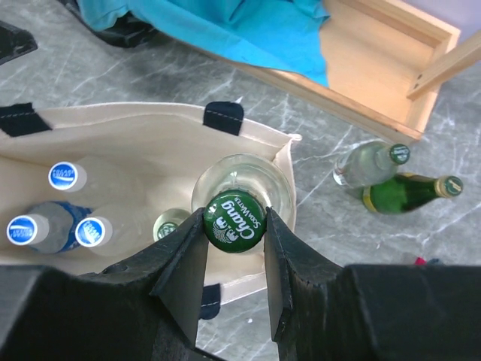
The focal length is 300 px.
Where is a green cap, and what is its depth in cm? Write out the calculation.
Pixel: (234, 216)
Endpoints: (204, 221), (265, 221)
Apparent span = 265 - 204 = 61 px
Physical span ≈ 2.8 cm
Distance = focal length × physical span / apparent span = 300 × 2.8 / 61 = 13.8 cm
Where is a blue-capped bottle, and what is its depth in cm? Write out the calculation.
Pixel: (46, 229)
Endpoints: (39, 251), (53, 202)
Apparent span = √((53 - 39)² + (251 - 202)²) = 51 px
Physical span ≈ 5.6 cm
Distance = focal length × physical span / apparent span = 300 × 5.6 / 51 = 32.9 cm
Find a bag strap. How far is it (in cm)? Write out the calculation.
Pixel: (20, 120)
Endpoints: (21, 104), (27, 135)
Apparent span = √((27 - 21)² + (135 - 104)²) = 32 px
Physical span ≈ 3.0 cm
Distance = focal length × physical span / apparent span = 300 × 3.0 / 32 = 28.1 cm
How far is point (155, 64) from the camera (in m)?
0.54
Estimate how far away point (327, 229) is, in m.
0.53
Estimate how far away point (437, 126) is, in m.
0.57
